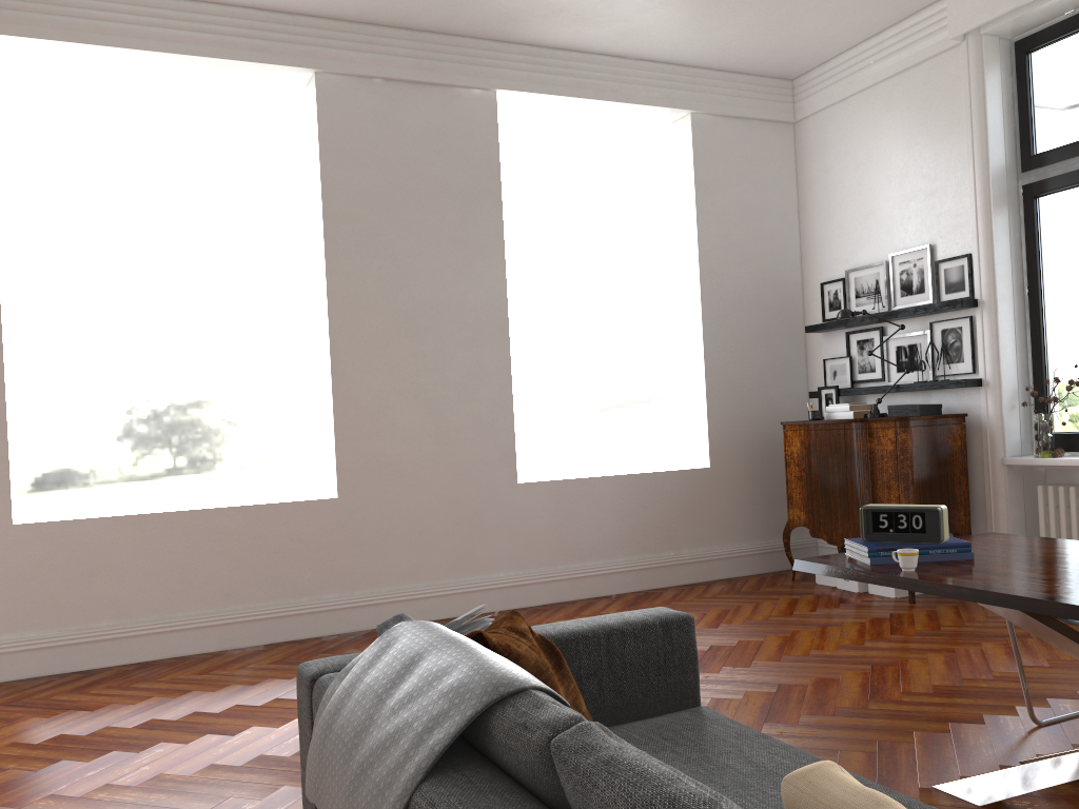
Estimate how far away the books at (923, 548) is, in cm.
324.0
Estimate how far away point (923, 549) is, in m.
3.232
